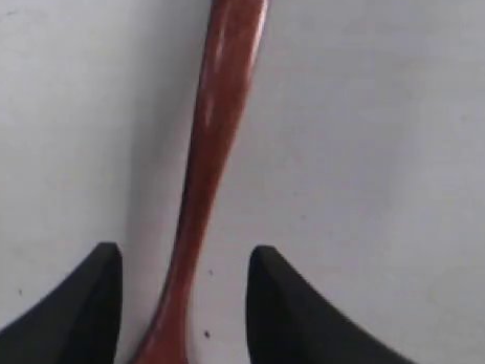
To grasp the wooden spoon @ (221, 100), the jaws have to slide right.
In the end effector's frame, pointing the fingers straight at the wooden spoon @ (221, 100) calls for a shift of 12 millimeters right and 37 millimeters up.
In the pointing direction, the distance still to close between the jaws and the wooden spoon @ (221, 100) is 38 millimeters.
